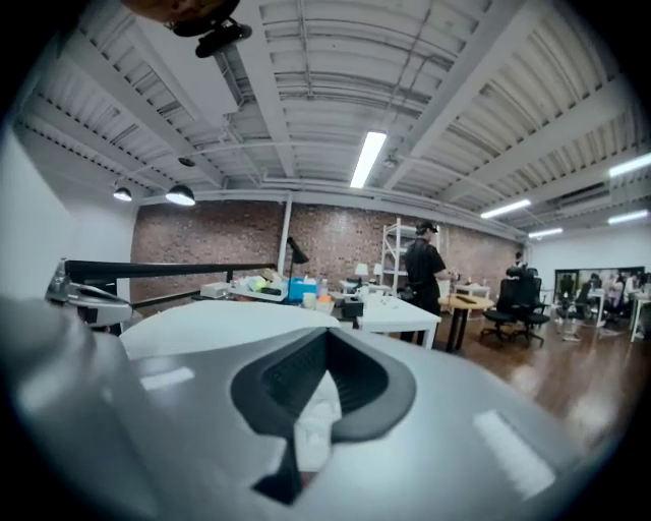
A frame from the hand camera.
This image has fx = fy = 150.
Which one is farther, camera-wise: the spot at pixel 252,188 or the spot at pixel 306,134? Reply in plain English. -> When the spot at pixel 252,188 and the spot at pixel 306,134 are compared by camera distance, the farther is the spot at pixel 252,188.
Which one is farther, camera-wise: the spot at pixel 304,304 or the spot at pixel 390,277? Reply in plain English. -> When the spot at pixel 304,304 and the spot at pixel 390,277 are compared by camera distance, the farther is the spot at pixel 390,277.
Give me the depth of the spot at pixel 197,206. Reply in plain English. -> From the viewpoint of this photo, the spot at pixel 197,206 is 3.20 m away.
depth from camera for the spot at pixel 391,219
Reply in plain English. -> The camera depth at the spot at pixel 391,219 is 3.30 m.
